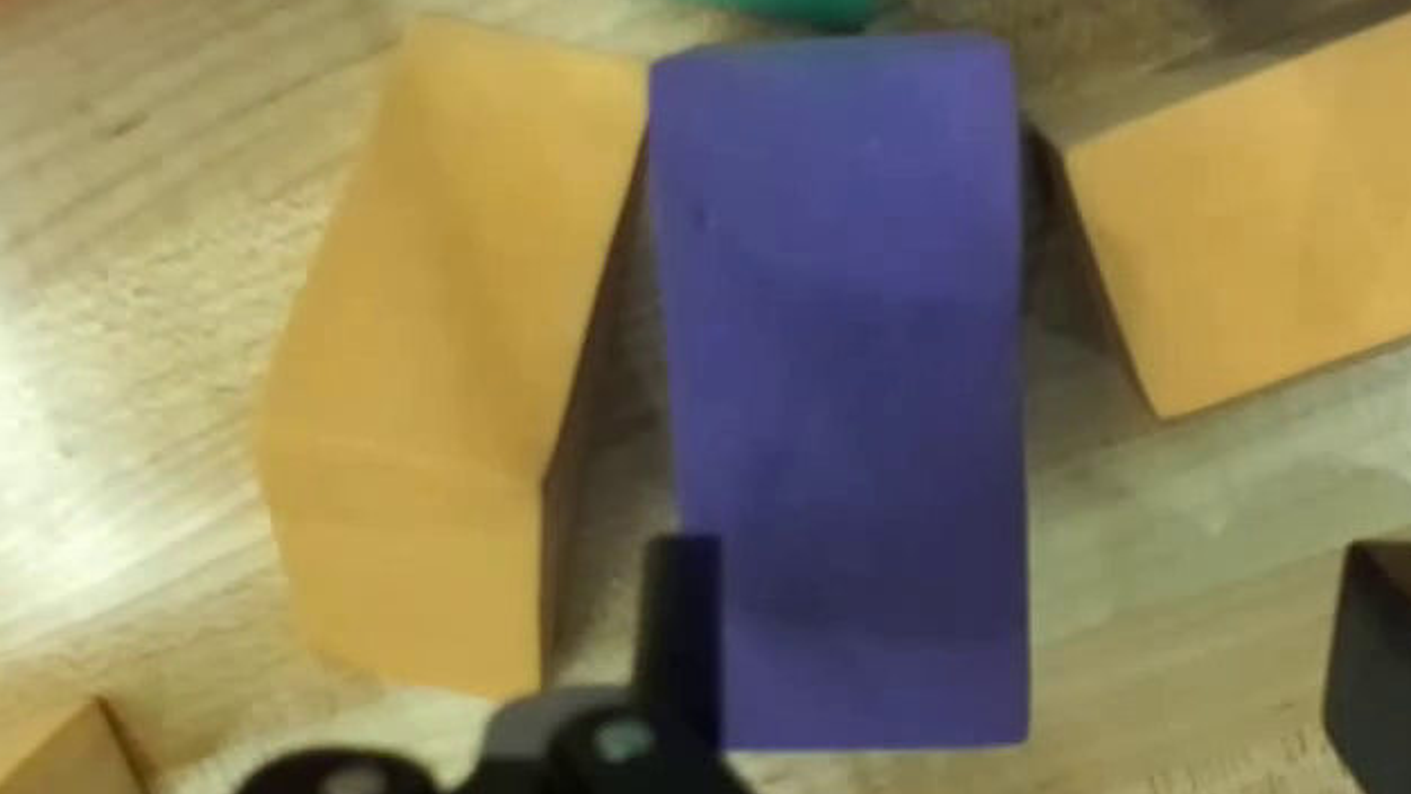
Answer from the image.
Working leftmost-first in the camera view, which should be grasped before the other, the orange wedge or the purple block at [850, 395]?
The orange wedge
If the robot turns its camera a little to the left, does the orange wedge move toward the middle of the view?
Yes
